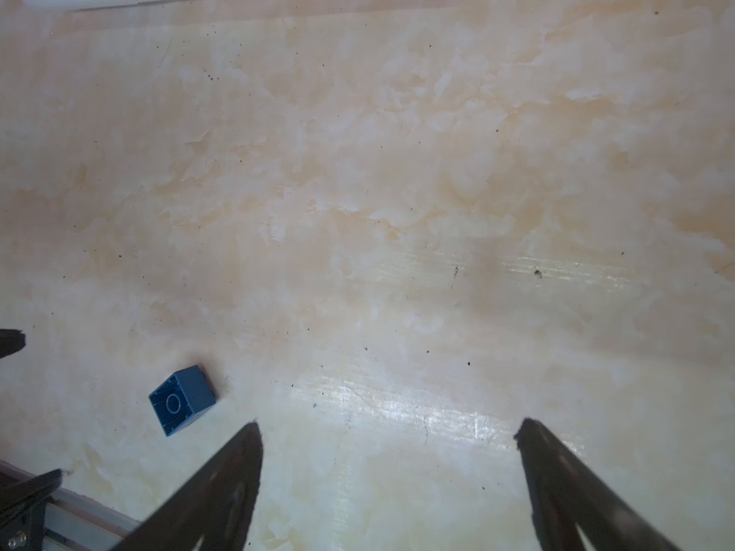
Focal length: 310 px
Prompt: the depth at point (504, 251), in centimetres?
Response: roughly 17.5cm

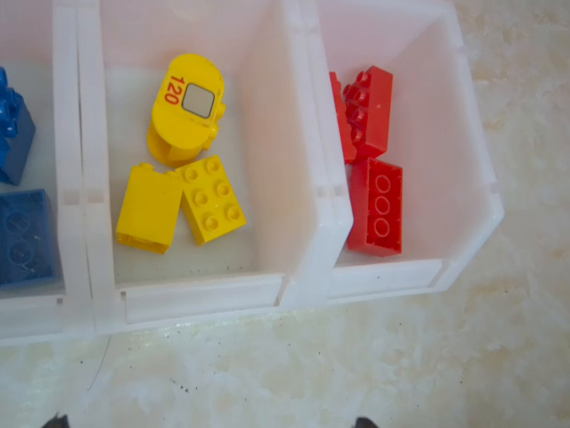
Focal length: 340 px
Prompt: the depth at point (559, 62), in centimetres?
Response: roughly 47.0cm

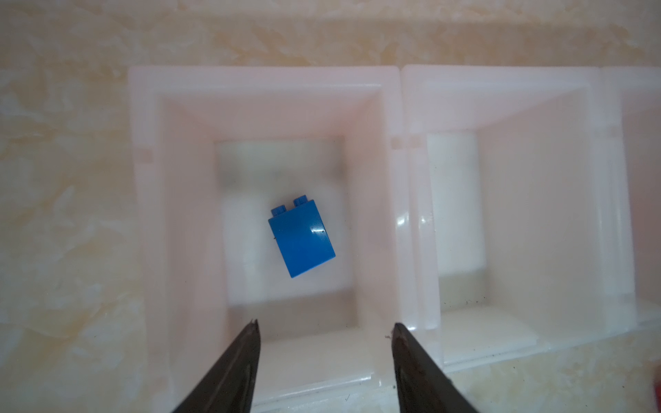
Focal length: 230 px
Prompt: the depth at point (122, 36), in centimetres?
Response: roughly 16.6cm

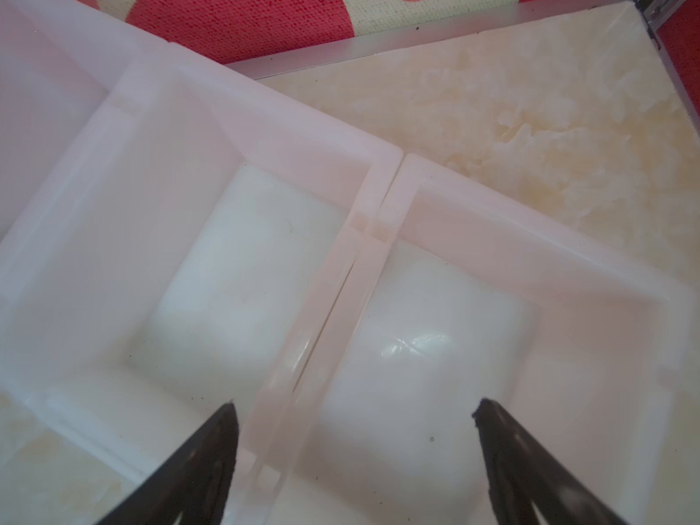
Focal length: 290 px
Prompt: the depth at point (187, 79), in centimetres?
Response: roughly 13.8cm

